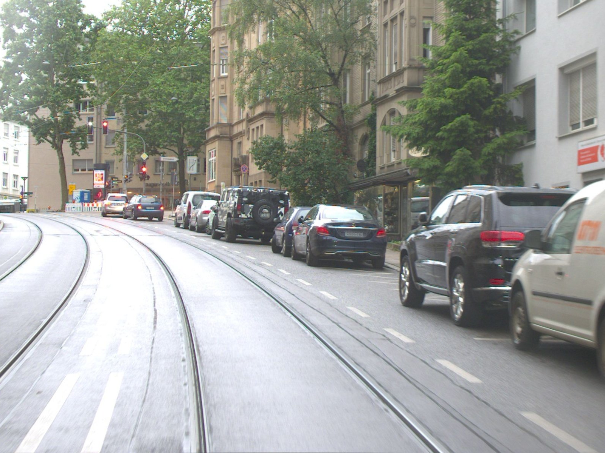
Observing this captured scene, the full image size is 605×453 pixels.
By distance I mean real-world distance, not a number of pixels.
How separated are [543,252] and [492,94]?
81.5 feet

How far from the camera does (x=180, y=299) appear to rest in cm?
1979

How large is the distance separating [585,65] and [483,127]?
3881 mm

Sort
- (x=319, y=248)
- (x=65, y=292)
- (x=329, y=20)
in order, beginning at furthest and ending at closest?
(x=329, y=20) → (x=319, y=248) → (x=65, y=292)

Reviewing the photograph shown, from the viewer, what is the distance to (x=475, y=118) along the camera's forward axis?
36.3m

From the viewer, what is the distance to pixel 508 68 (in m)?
37.8

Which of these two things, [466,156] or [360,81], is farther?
[360,81]

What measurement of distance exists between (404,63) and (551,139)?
14396mm

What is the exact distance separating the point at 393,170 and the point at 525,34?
42.7ft

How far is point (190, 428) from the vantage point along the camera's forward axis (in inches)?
352

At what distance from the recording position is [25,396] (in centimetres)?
1066

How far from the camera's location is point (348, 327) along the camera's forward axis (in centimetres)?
1582

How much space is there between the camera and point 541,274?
1340 centimetres

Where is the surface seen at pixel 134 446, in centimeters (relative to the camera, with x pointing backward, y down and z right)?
(-830, 140, -108)

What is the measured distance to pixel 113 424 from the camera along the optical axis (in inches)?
359

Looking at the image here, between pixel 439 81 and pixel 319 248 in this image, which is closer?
pixel 319 248

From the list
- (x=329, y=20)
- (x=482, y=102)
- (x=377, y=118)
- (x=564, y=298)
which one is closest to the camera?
(x=564, y=298)

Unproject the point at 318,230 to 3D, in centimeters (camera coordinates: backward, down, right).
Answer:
(-2926, 8, 35)

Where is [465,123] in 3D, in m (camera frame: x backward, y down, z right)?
(-36.44, -2.88, 4.58)

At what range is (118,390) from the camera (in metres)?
10.7

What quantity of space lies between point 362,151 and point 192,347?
40210mm

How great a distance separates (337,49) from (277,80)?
13.5 feet
